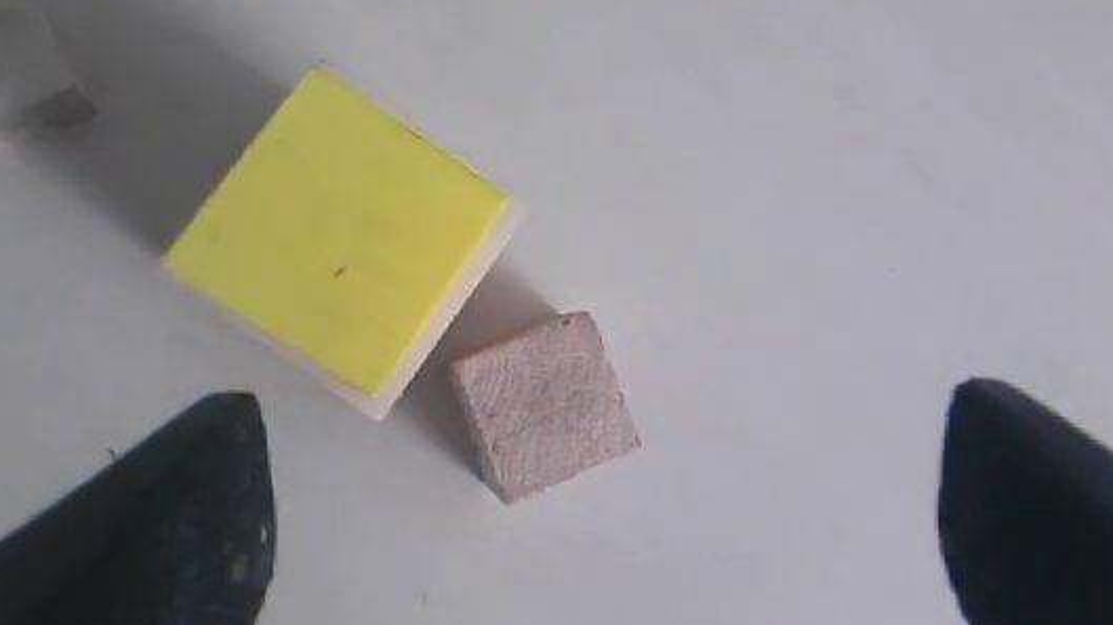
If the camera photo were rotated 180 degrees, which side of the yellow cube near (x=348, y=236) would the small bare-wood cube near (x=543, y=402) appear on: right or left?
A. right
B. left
B

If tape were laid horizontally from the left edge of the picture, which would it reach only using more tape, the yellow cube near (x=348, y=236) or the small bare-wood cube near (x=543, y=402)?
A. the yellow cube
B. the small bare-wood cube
B

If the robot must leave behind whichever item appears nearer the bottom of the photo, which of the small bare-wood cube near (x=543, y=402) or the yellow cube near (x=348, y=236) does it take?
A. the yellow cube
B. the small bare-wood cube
A

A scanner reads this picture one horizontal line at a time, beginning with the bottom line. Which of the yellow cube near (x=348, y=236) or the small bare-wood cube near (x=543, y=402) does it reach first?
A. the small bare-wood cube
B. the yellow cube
A

